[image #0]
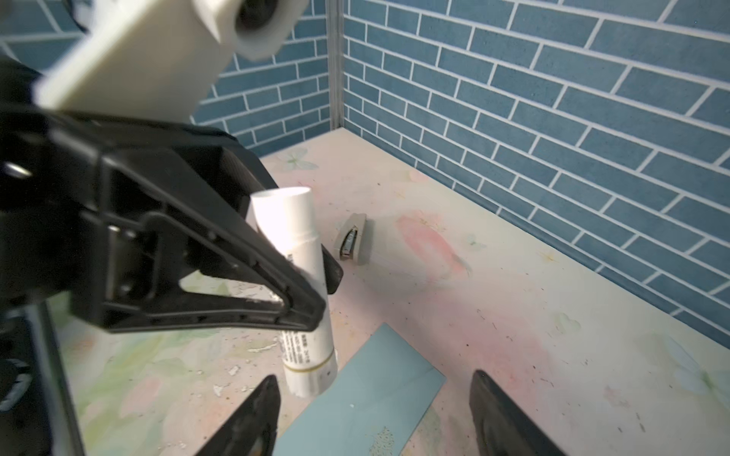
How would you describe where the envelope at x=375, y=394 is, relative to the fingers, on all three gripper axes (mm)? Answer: right by 8 / down by 231 / forward by 151
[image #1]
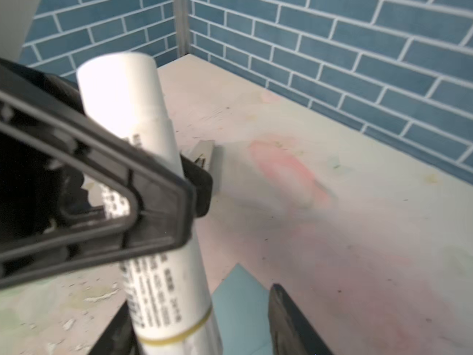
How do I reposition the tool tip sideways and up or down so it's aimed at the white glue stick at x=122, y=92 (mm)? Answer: left by 21 / up by 73
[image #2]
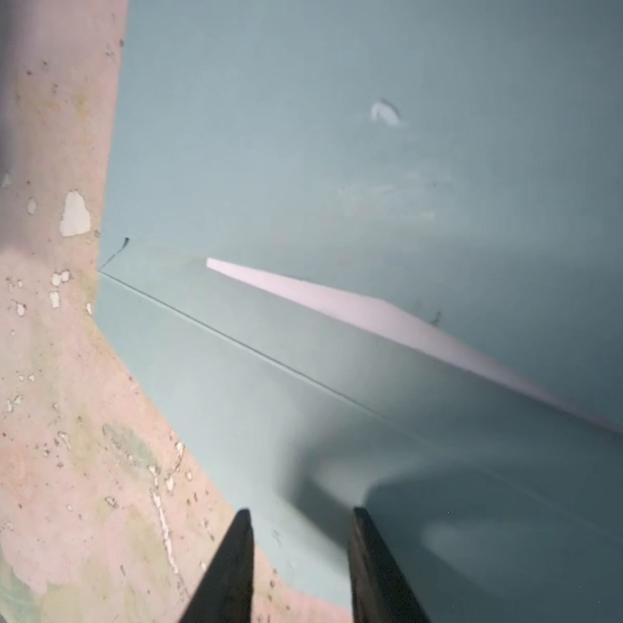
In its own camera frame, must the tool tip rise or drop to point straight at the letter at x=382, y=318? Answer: up
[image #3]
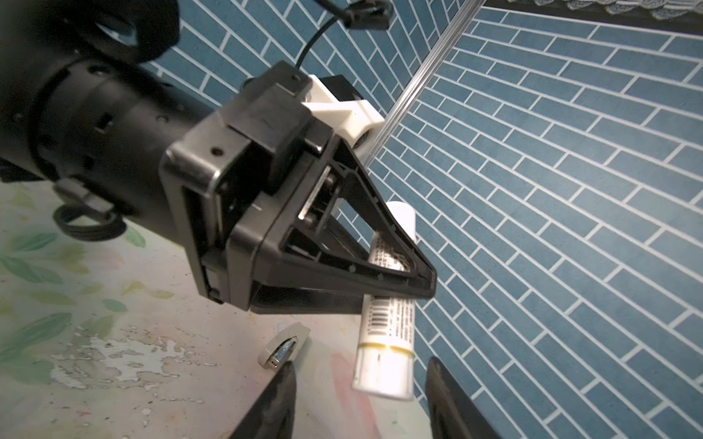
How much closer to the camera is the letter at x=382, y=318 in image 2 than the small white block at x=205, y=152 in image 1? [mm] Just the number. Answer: 341
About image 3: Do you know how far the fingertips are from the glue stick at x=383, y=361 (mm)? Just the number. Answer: 12
